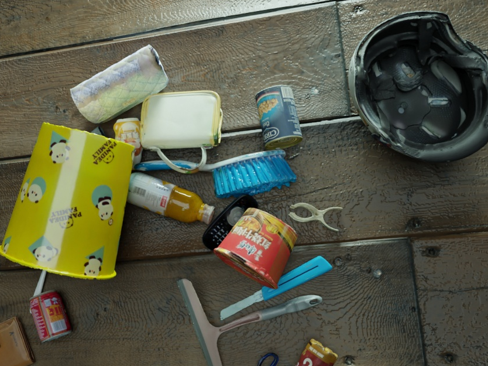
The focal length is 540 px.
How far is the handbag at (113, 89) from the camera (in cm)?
111.5
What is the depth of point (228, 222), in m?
1.063
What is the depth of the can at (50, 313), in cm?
110.8
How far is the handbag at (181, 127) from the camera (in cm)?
109.3
